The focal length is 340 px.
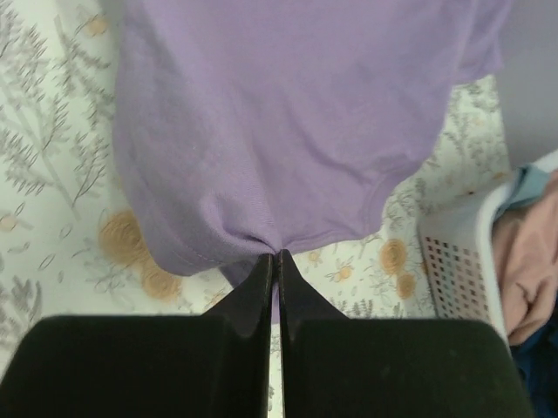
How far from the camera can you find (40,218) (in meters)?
0.231

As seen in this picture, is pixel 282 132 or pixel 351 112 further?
pixel 351 112

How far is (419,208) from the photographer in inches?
15.26

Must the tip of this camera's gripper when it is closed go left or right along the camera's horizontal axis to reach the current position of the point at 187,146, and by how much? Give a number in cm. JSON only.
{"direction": "left", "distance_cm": 4.7}

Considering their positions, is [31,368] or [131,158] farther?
[131,158]

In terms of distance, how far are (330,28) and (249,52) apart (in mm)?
80

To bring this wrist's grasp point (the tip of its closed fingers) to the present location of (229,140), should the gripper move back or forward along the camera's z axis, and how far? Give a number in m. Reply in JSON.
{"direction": "forward", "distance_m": 0.031}

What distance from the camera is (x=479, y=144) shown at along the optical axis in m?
0.429

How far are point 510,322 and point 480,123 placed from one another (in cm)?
24.7

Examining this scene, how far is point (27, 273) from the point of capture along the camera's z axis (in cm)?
23.0

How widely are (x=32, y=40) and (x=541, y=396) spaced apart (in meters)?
0.522

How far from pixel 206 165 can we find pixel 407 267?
0.289m

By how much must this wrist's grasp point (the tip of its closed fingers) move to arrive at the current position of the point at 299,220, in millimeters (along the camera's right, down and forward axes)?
(19, -12, 143)

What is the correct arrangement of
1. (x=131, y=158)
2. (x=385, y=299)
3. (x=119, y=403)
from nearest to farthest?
(x=119, y=403), (x=131, y=158), (x=385, y=299)

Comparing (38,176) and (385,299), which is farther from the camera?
(385,299)

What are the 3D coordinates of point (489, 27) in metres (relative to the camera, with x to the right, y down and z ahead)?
(0.239, -0.211, 0.385)

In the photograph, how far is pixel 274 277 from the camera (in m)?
0.115

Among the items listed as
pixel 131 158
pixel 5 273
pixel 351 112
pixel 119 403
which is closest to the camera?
pixel 119 403

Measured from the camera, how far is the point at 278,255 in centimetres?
13.6

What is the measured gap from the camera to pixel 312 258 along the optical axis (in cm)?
32.8

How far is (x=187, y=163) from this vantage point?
0.180 meters

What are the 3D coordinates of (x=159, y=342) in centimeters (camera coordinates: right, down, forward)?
(-1.1, 1.2, 3.3)

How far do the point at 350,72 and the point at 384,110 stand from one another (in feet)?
0.152

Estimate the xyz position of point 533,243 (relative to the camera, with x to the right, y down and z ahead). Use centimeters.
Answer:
(22.5, 2.7, 30.1)

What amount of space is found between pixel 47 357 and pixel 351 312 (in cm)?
34.7

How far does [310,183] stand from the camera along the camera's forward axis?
292 mm

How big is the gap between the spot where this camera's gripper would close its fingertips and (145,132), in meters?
0.104
